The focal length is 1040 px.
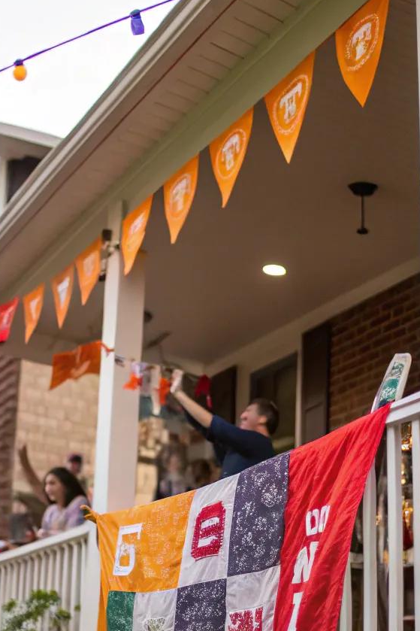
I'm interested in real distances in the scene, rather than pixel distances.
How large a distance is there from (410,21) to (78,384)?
29.3 ft

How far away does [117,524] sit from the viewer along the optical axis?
17.5 feet

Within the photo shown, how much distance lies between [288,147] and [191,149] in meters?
1.33

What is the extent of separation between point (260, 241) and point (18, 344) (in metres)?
2.79

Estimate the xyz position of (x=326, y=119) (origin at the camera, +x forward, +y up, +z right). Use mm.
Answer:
(5871, 1077, 645)

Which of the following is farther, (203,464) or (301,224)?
(203,464)

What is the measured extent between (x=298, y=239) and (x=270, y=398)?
2250 millimetres

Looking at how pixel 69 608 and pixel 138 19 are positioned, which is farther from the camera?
pixel 69 608

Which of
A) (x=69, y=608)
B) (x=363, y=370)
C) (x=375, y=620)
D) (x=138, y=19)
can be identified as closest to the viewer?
(x=375, y=620)

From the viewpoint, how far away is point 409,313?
7.49 m

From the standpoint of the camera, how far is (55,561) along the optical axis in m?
6.41

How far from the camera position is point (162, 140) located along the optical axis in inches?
242

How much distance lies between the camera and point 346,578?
11.7 feet

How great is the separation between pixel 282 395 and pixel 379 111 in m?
3.63

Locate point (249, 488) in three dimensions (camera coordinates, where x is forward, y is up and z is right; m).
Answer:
(4.26, -0.72, 0.16)

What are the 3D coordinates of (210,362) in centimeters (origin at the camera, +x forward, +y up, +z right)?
(986, -44, 0)

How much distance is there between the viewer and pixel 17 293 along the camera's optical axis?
812cm

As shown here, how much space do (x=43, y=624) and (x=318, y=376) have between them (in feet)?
10.1

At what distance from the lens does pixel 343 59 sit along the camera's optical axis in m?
4.49

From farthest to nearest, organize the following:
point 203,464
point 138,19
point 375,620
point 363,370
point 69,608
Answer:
point 203,464 → point 363,370 → point 69,608 → point 138,19 → point 375,620

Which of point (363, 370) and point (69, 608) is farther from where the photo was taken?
point (363, 370)

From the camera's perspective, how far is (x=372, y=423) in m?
3.75

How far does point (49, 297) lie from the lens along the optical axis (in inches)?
327
